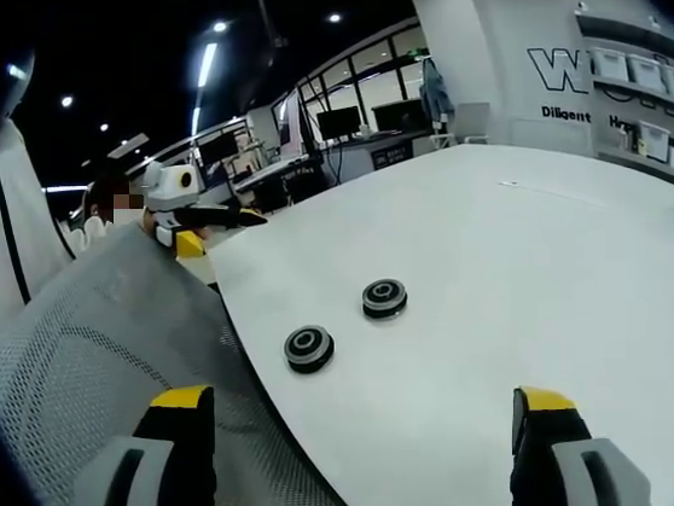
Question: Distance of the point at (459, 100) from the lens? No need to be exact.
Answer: around 2.0 m

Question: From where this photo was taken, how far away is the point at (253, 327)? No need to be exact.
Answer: around 0.3 m

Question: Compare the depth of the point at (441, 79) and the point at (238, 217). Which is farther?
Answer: the point at (441, 79)

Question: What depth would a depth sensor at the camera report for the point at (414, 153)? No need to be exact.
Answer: around 2.4 m

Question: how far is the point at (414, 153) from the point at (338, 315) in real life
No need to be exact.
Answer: around 2.5 m

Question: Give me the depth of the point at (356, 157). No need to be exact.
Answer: around 2.3 m

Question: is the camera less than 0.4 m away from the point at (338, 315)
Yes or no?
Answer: yes

